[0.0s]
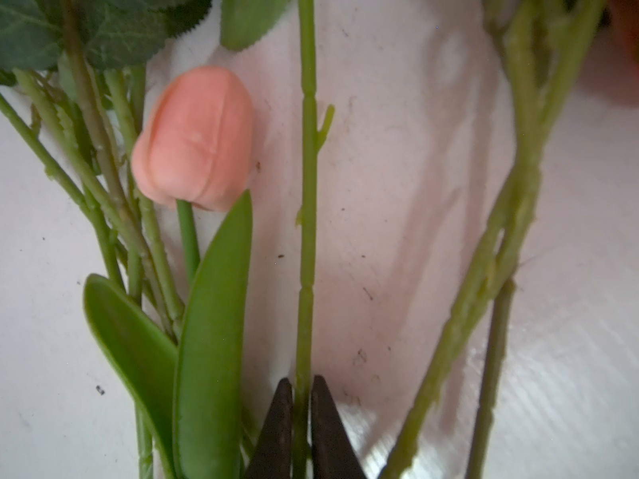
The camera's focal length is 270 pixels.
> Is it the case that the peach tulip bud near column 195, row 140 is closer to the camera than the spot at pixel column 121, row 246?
Yes
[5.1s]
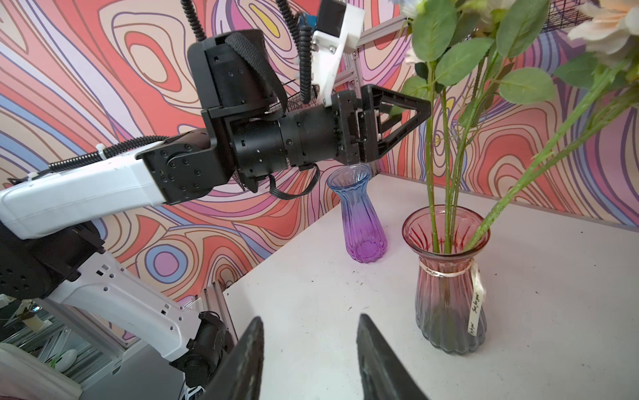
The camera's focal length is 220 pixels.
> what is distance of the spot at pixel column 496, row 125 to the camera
0.554 metres, roughly.
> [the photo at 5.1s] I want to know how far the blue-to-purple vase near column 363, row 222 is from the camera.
It's about 0.523 metres away.
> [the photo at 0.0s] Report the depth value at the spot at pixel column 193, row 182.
About 0.076 metres from the camera.
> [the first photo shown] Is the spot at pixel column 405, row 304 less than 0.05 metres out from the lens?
No
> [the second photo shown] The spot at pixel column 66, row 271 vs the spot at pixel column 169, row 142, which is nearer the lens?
It's the spot at pixel column 169, row 142.
